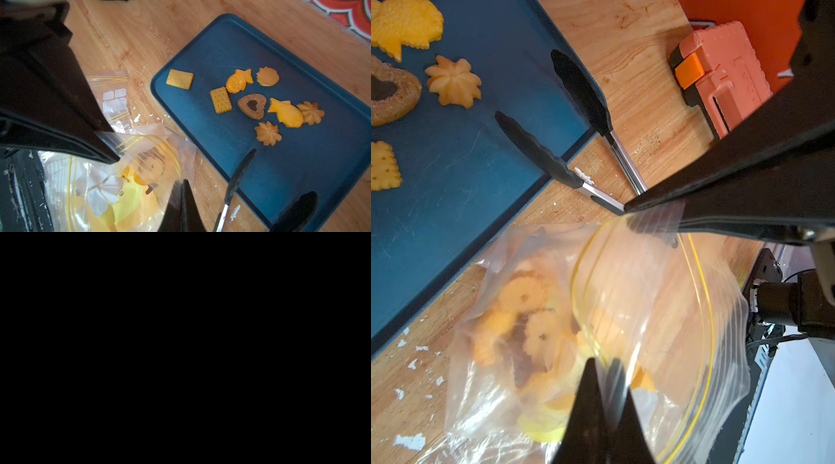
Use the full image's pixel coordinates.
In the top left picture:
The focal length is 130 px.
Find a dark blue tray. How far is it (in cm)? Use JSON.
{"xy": [201, 49], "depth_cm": 31.2}
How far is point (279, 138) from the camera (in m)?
0.241
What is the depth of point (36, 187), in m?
0.284
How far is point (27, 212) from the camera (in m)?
0.272
